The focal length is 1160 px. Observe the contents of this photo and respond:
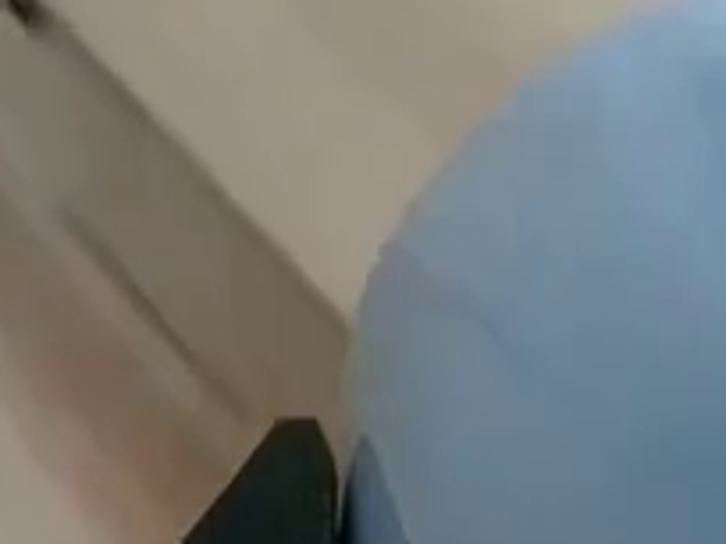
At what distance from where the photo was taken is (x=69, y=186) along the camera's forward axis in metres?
0.304

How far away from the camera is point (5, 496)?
28.9cm

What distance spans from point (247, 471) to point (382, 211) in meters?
0.178

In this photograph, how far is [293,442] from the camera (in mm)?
98

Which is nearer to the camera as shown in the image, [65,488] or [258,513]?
[258,513]

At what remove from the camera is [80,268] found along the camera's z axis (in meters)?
0.301

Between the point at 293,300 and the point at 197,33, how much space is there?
0.077 metres

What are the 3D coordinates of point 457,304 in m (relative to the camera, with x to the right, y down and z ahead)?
(0.007, 0.003, 0.095)

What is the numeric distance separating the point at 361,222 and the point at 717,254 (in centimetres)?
18.8

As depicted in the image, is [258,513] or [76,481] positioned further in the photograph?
[76,481]

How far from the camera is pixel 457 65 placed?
27.2cm

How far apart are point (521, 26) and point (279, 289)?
0.091 meters

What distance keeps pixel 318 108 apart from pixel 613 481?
205 millimetres

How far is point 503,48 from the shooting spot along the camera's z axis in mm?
274

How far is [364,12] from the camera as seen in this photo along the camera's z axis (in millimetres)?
272

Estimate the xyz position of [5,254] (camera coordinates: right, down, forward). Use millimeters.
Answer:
(-95, -5, 299)

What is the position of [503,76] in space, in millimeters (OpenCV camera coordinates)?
(32, -45, 273)

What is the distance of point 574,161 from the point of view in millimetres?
97

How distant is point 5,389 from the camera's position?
0.293m
